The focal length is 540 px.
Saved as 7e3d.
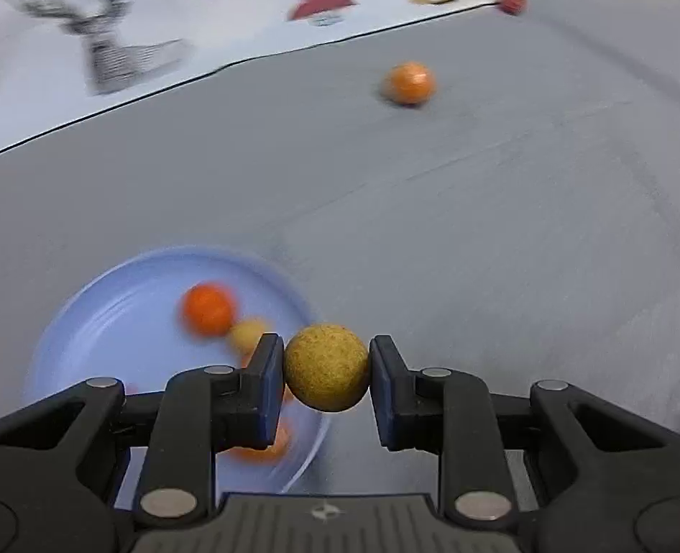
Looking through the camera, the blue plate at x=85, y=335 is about 0.343m away.
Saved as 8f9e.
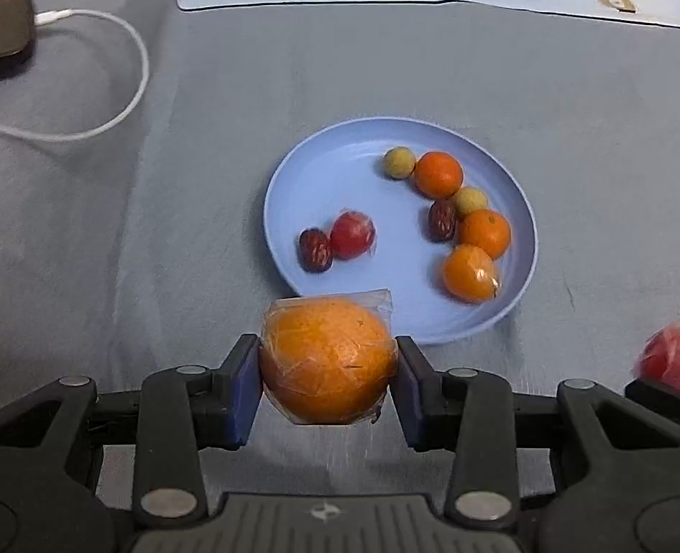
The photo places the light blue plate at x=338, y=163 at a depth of 0.416m.
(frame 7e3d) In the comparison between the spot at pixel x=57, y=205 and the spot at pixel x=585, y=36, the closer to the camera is the spot at pixel x=57, y=205.
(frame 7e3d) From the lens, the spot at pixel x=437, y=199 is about 0.413m away.
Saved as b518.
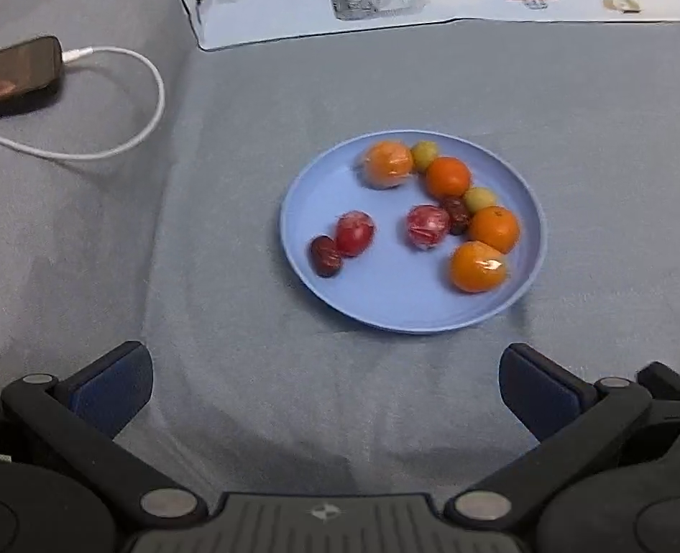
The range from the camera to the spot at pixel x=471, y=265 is 0.363m.
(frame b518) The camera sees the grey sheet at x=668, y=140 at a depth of 0.460m.
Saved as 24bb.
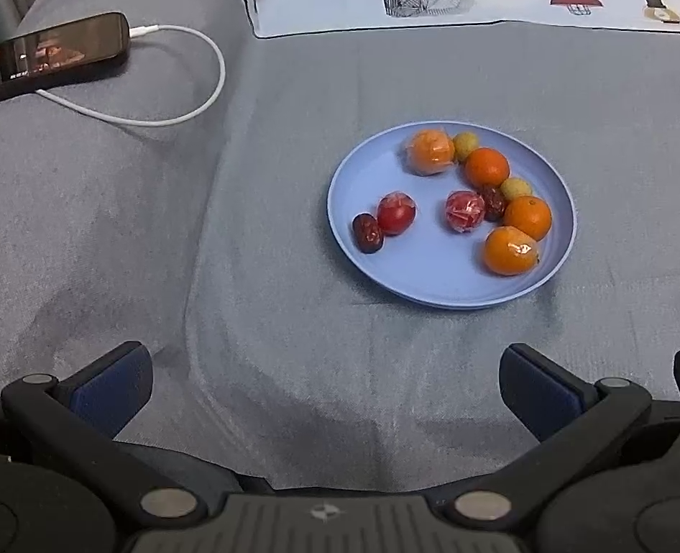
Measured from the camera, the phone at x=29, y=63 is 0.317m away.
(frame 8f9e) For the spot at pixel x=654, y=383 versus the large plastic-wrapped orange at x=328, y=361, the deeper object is the spot at pixel x=654, y=383.
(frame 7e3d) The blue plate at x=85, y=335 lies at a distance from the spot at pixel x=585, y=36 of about 0.588m.
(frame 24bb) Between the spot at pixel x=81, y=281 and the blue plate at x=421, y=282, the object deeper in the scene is the blue plate at x=421, y=282.
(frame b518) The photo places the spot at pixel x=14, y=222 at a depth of 0.259m.
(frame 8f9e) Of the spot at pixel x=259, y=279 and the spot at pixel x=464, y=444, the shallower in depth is the spot at pixel x=464, y=444.
